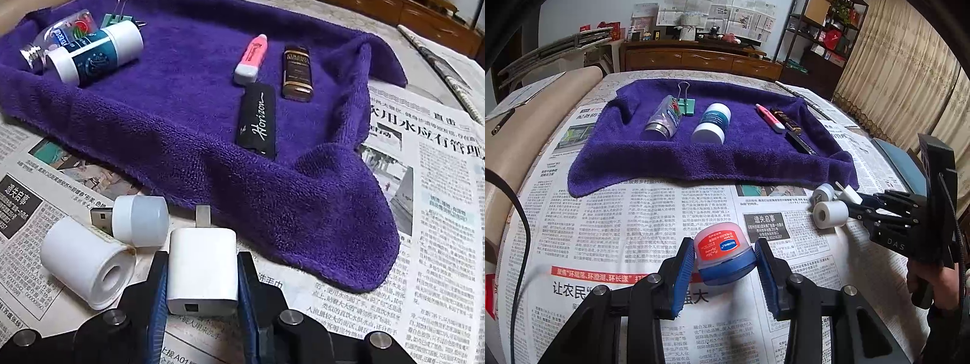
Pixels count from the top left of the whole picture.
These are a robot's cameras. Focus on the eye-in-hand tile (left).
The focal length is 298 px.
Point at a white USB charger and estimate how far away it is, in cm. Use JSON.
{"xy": [202, 271], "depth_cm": 10.0}
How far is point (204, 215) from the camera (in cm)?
12.7
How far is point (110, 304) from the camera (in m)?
0.112
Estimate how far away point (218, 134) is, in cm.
17.4
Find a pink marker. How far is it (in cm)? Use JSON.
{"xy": [250, 59], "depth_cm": 21.0}
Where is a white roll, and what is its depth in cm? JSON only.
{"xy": [85, 260], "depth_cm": 10.0}
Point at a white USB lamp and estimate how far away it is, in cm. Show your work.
Location: (141, 218)
Edges: (129, 194), (129, 245)
Apparent span = 245 - 194 = 51 px
Physical span: about 2.1 cm
Distance = focal length * physical span / apparent span = 298 * 2.1 / 51 = 12.3 cm
